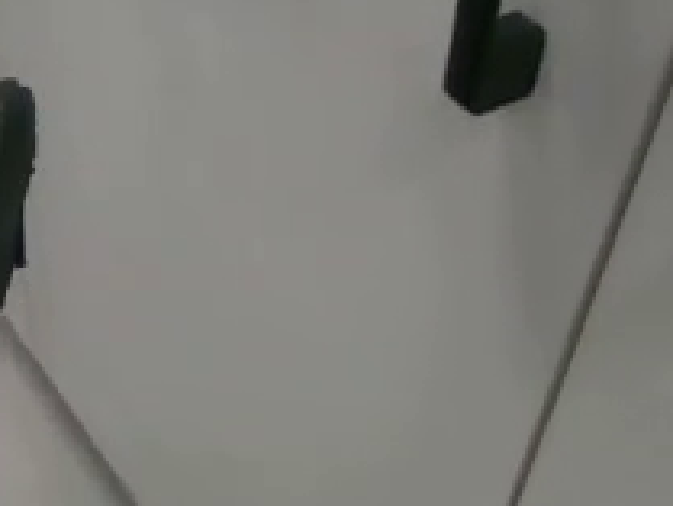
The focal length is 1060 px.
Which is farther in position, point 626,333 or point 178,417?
point 178,417

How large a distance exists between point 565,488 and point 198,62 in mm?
203

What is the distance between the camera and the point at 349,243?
0.36 meters

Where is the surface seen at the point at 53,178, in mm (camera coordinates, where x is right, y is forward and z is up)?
(-155, 577, 41)

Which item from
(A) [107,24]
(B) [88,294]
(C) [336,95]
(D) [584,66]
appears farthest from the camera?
(B) [88,294]

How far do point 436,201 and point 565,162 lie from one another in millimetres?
56

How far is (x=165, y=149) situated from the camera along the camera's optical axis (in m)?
0.45

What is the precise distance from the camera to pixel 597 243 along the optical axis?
26.6 cm

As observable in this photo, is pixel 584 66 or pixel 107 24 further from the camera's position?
pixel 107 24

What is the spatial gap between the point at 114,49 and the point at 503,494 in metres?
0.25

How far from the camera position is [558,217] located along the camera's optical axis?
0.27 metres

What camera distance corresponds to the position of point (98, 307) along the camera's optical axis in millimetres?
595

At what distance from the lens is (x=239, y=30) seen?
0.36 meters

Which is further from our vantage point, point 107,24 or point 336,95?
point 107,24

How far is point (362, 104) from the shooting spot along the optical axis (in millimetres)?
322

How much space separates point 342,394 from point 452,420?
64mm

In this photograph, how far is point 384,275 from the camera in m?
0.35

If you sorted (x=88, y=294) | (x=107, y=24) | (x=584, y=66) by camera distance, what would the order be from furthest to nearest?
(x=88, y=294) > (x=107, y=24) > (x=584, y=66)

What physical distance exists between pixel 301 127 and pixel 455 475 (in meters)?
0.13

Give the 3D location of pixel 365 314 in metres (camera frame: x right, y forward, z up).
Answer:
(0.010, 0.367, -0.021)

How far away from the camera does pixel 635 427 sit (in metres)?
0.28

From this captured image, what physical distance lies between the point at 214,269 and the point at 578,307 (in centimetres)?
20.5

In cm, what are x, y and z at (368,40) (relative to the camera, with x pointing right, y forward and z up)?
(1.0, 30.9, 6.4)
